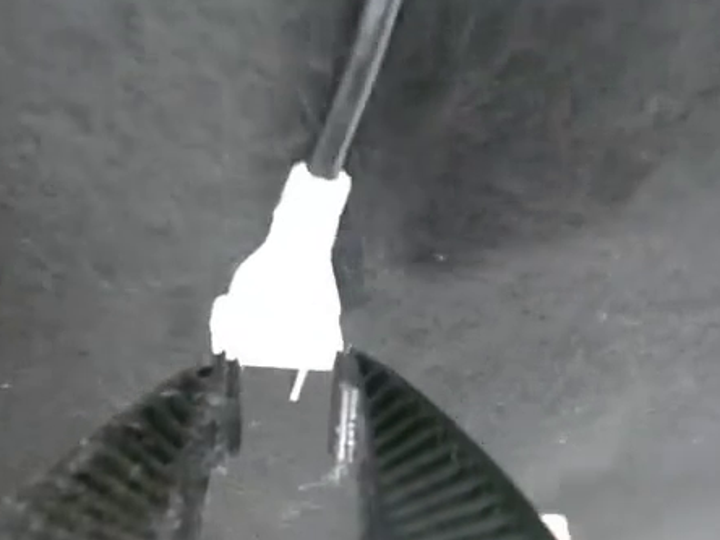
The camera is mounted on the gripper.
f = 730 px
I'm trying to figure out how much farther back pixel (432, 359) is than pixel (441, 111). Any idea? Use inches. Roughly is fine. 2 in.
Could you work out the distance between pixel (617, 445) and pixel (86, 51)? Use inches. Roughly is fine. 7 in.
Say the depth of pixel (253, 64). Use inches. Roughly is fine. 4 in.
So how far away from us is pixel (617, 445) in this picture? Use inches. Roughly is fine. 8 in.
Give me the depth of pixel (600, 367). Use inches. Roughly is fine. 7 in.
